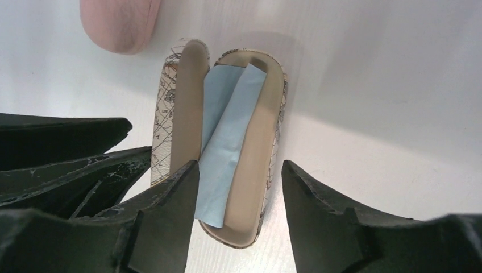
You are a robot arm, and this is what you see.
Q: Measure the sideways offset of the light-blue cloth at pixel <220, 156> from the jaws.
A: Approximately 17 mm left.
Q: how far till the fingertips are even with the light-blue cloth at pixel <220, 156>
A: 32 mm in the pointing direction.
